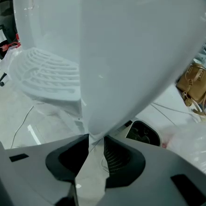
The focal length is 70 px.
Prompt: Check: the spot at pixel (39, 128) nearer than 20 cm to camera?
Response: Nope.

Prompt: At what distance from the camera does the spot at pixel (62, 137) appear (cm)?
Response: 38.0 cm.

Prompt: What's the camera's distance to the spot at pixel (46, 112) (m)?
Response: 0.409 m.

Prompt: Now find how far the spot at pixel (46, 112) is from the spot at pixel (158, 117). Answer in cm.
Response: 67.4 cm.

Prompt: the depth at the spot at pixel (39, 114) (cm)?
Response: 41.7 cm.

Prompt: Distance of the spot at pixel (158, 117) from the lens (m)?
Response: 0.293 m.

